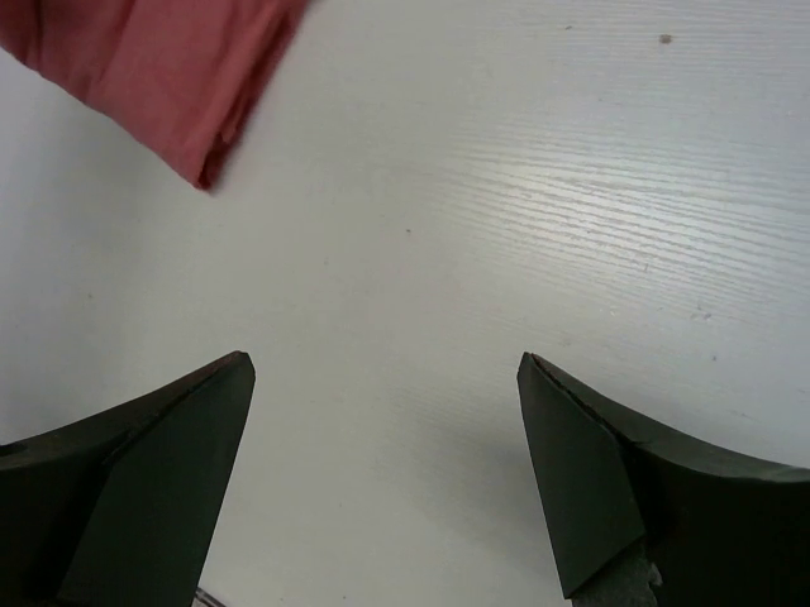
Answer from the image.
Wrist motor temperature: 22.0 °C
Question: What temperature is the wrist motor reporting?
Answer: 22.0 °C

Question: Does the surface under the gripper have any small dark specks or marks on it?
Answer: Yes, there are a few small dark specks on it.

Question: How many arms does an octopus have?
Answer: An octopus has eight arms.

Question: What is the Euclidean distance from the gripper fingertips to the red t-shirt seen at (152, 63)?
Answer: Approx. 39.9 centimeters

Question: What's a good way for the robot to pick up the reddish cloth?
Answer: Pinch a folded edge and lift gently.

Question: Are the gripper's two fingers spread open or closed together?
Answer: The fingers are spread open.

